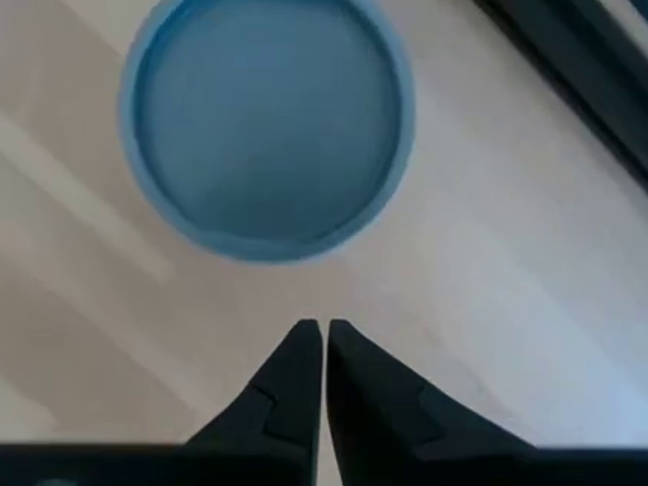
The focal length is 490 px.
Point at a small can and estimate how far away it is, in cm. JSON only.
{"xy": [270, 123], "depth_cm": 11.2}
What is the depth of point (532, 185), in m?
0.193
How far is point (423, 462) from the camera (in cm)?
5.3
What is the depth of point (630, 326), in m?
0.208
